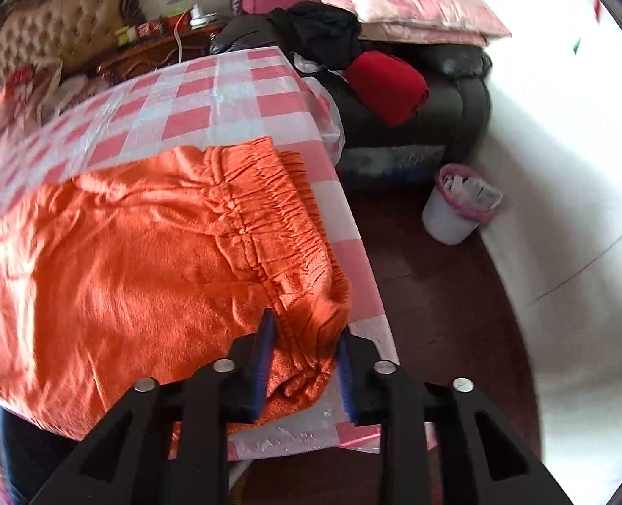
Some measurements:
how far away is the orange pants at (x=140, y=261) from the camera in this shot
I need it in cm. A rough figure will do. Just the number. 14
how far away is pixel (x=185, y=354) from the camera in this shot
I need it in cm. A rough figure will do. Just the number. 12
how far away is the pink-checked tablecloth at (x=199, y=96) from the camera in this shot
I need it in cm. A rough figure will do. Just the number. 28
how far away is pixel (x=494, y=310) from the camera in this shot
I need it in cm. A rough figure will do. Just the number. 78
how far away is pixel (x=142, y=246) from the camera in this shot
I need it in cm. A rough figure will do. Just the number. 15
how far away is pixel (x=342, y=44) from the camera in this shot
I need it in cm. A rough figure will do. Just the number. 50
